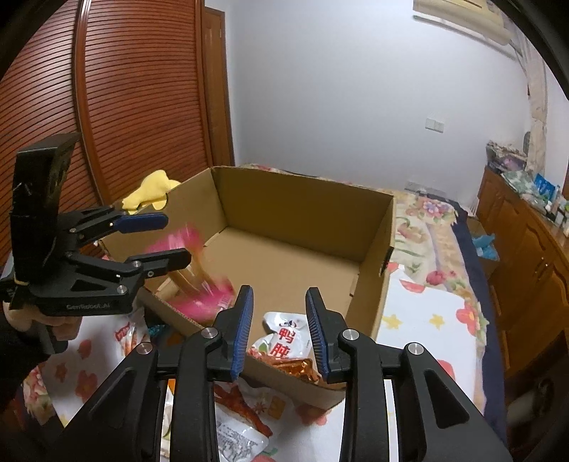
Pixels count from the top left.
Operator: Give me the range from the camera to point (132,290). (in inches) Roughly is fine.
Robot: 4 in.
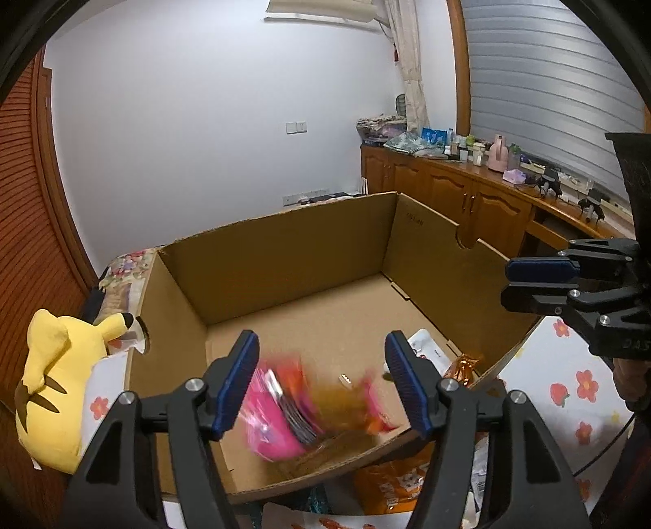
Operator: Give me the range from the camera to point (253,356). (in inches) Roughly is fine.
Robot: 4 in.
